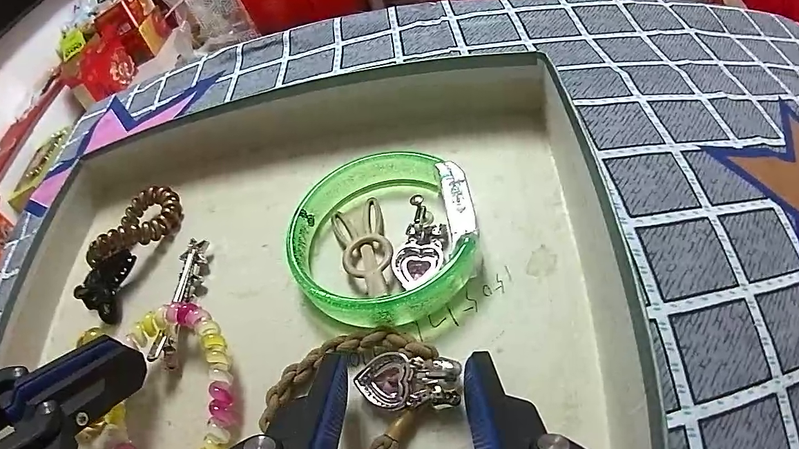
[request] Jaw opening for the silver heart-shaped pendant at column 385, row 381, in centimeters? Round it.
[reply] 2cm.
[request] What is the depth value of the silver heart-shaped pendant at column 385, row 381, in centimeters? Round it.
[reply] 13cm.
